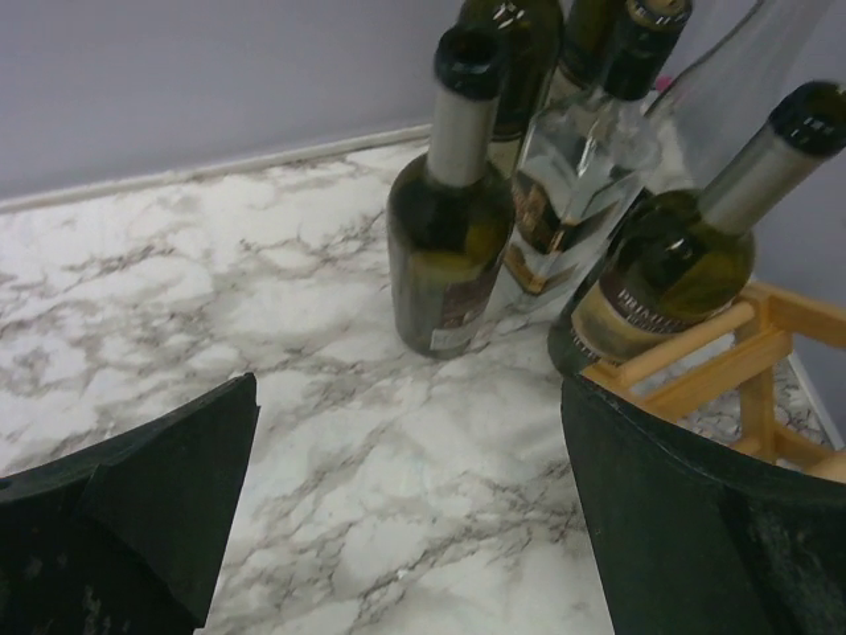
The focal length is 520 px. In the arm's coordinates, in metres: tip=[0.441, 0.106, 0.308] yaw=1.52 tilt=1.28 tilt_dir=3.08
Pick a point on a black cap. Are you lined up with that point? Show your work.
Black cap: pixel (809, 118)
Spot straight below the gripper: (415, 491)
Error right in the image ≈ 0.148 m
Error up in the image ≈ 0.102 m
Image right, in the arm's axes = (cos(yaw), sin(yaw)) = (cos(1.52), sin(1.52)) = (0.051, 0.999)
Image up, in the arm's axes = (-sin(yaw), cos(yaw)) = (-0.999, 0.051)
Move = error right * image right + error up * image up = 0.148 * (0.051, 0.999) + 0.102 * (-0.999, 0.051) = (-0.094, 0.153) m
Goal = tip + move = (0.441, 0.106) + (-0.094, 0.153) = (0.347, 0.259) m
Distance to move = sqrt((-0.094)^2 + 0.153^2) = 0.180 m
Lined up (within 0.02 m)? 0.180 >= 0.02, so no
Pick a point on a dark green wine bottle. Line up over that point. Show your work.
Dark green wine bottle: pixel (526, 25)
Spot straight below the gripper: (415, 491)
Error right in the image ≈ 0.072 m
Error up in the image ≈ 0.259 m
Image right, in the arm's axes = (cos(yaw), sin(yaw)) = (cos(1.52), sin(1.52)) = (0.051, 0.999)
Image up, in the arm's axes = (-sin(yaw), cos(yaw)) = (-0.999, 0.051)
Move = error right * image right + error up * image up = 0.072 * (0.051, 0.999) + 0.259 * (-0.999, 0.051) = (-0.255, 0.085) m
Goal = tip + move = (0.441, 0.106) + (-0.255, 0.085) = (0.186, 0.191) m
Distance to move = sqrt((-0.255)^2 + 0.085^2) = 0.269 m
Lined up before moving (within 0.02 m)? 0.269 >= 0.02, so no
